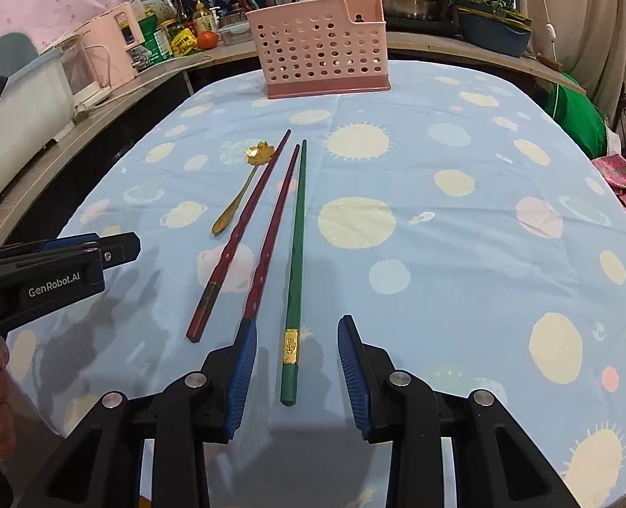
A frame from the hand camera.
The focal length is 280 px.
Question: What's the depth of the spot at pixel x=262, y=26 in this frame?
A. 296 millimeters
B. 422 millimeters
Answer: A

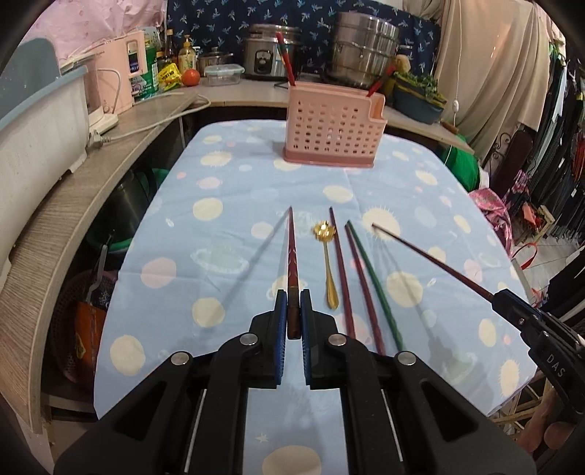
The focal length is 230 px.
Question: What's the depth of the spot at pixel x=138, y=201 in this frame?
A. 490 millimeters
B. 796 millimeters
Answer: A

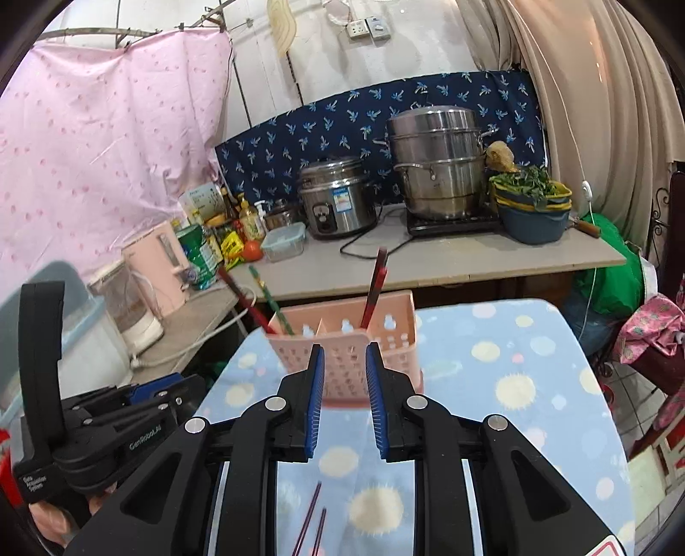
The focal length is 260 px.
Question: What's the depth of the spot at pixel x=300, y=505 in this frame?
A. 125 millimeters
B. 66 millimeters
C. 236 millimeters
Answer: C

